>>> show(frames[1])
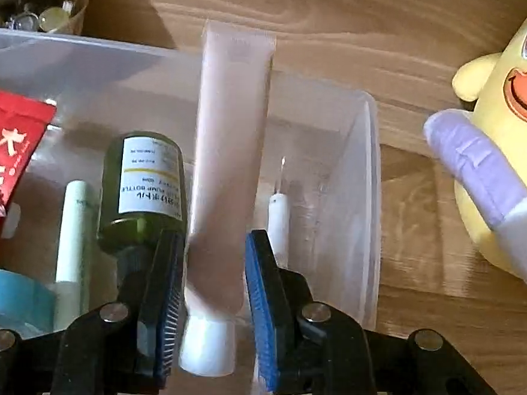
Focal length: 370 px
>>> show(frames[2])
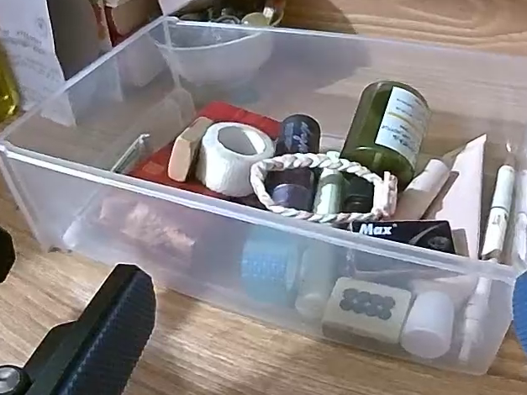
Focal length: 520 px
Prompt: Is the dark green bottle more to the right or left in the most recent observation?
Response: Right

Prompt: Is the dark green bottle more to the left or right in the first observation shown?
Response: Left

